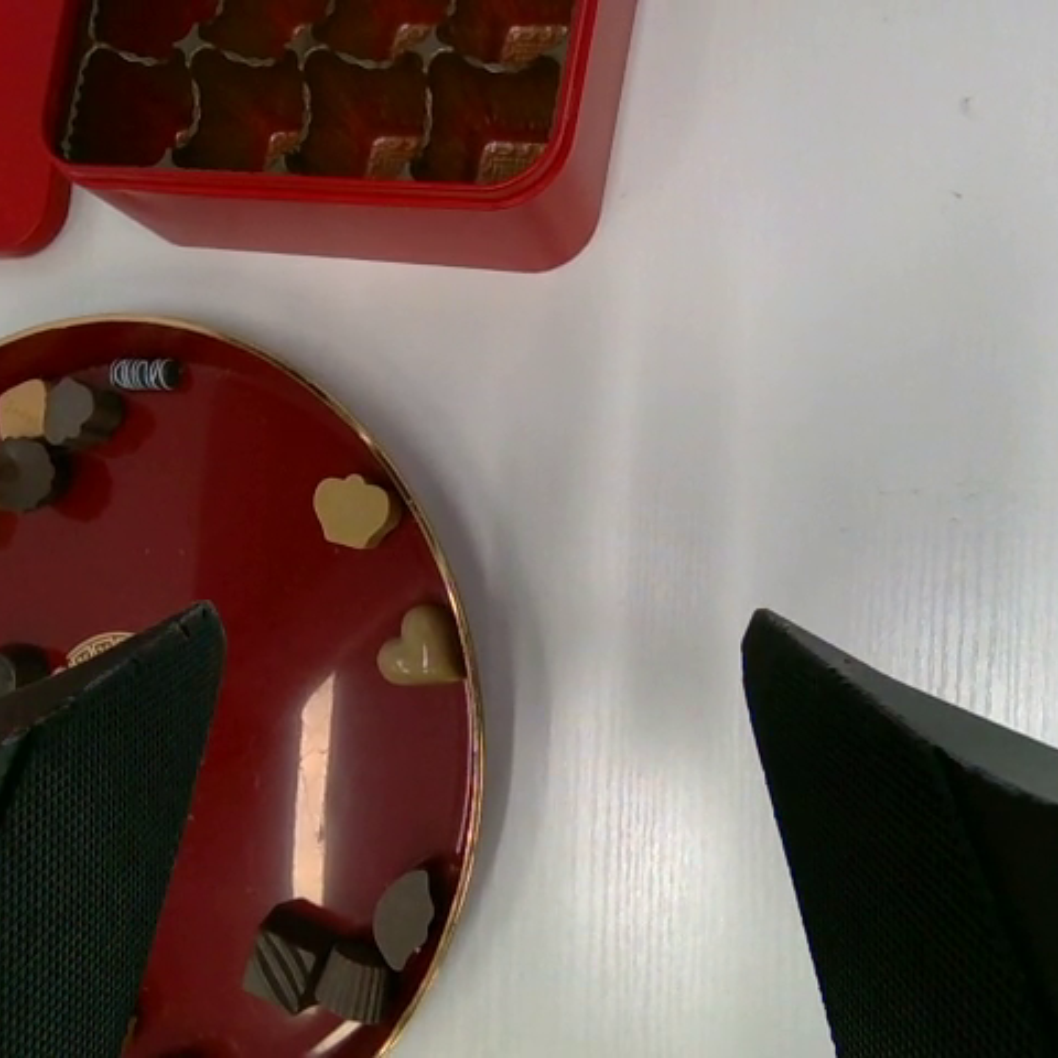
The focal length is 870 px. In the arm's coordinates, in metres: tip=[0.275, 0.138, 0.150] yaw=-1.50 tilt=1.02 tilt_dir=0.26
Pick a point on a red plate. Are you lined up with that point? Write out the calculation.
Red plate: at (342, 776)
Going straight down, the gripper lands at: (611, 633)
Offset right in the image ~ -0.093 m
Offset up in the image ~ -0.050 m
Image right, in the arm's axes = (cos(yaw), sin(yaw)) = (cos(-1.50), sin(-1.50)) = (0.071, -0.997)
Image up, in the arm's axes = (-sin(yaw), cos(yaw)) = (0.997, 0.071)
Move = offset right * image right + offset up * image up = -0.093 * (0.071, -0.997) + (-0.050) * (0.997, 0.071) = (-0.056, 0.089) m
Target = tip + move = (0.275, 0.138) + (-0.056, 0.089) = (0.219, 0.227) m
Distance to move = sqrt((-0.056)**2 + 0.089**2) = 0.105 m
Lined up (within 0.02 m)? 0.105 >= 0.02, so no
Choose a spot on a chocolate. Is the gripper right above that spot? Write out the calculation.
Chocolate: at (29, 474)
Going straight down, the gripper lands at: (611, 633)
Offset right in the image ~ -0.214 m
Offset up in the image ~ 0.058 m
Image right, in the arm's axes = (cos(yaw), sin(yaw)) = (cos(-1.50), sin(-1.50)) = (0.071, -0.997)
Image up, in the arm's axes = (-sin(yaw), cos(yaw)) = (0.997, 0.071)
Move = offset right * image right + offset up * image up = -0.214 * (0.071, -0.997) + 0.058 * (0.997, 0.071) = (0.043, 0.217) m
Target = tip + move = (0.275, 0.138) + (0.043, 0.217) = (0.318, 0.355) m
Distance to move = sqrt(0.043**2 + 0.217**2) = 0.221 m
Lined up (within 0.02 m)? 0.221 >= 0.02, so no
